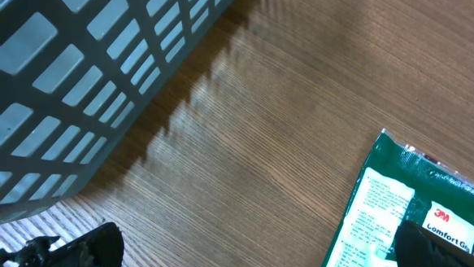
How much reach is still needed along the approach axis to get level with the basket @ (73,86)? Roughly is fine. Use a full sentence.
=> Moving straight along its axis, the tool tip reaches the level of the basket @ (73,86) after 8 centimetres.
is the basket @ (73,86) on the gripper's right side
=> No.
